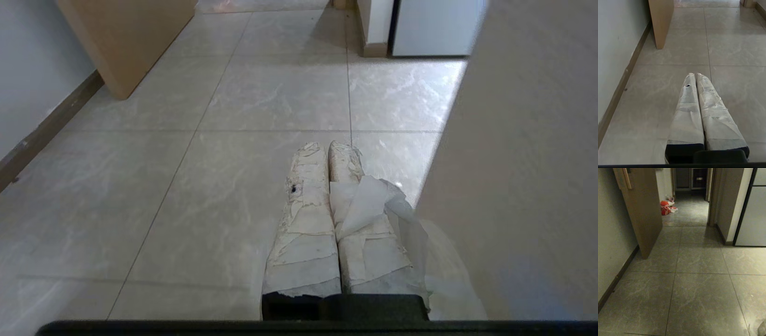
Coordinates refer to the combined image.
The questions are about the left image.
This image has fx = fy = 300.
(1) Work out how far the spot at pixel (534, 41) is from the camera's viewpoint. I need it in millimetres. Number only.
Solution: 189
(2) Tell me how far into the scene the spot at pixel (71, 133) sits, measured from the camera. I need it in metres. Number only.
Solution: 1.240
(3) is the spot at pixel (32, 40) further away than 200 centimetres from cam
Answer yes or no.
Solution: no
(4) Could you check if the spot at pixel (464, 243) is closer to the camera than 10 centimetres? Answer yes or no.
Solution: no
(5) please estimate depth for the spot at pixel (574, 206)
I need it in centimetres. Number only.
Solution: 15.6
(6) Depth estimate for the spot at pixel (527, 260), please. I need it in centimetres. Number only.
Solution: 19.3
